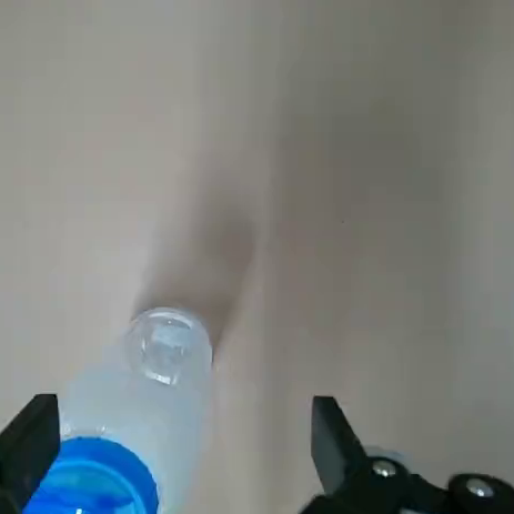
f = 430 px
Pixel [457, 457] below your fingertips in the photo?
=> yep
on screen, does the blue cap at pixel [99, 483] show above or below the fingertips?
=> below
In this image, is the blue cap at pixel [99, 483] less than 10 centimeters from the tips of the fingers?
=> yep
